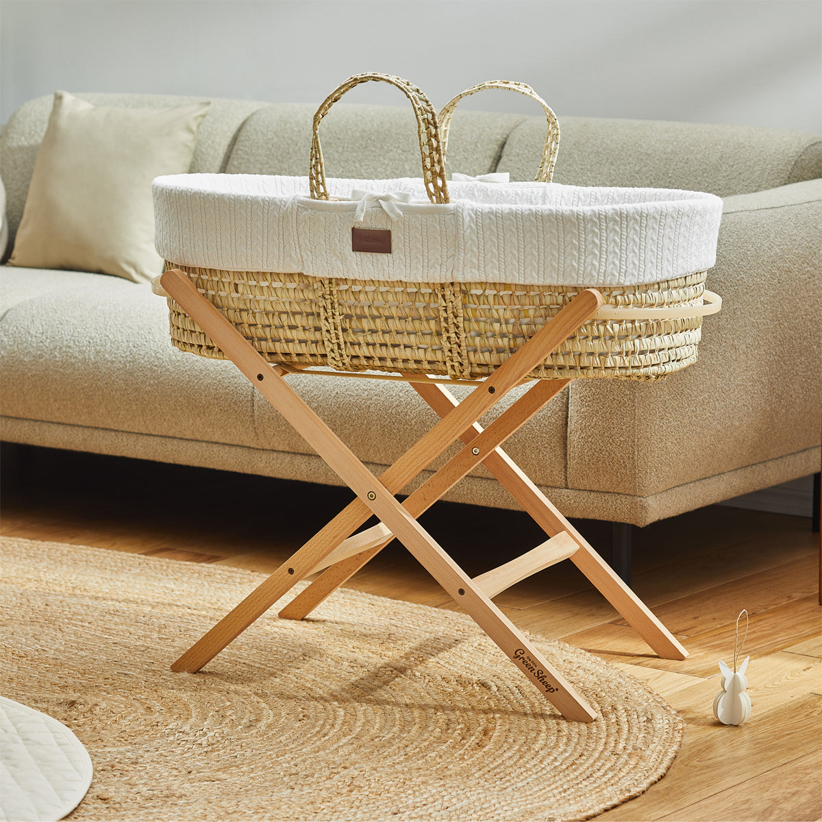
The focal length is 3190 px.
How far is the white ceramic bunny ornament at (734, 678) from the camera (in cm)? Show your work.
Endpoints: (740, 611), (740, 723)
Real size ≈ 14.8 cm
Size in pixels = 723 − 611 = 112 px
Depth = focal length × real size / size in pixels = 3190 × 14.8 / 112 = 421.5 cm
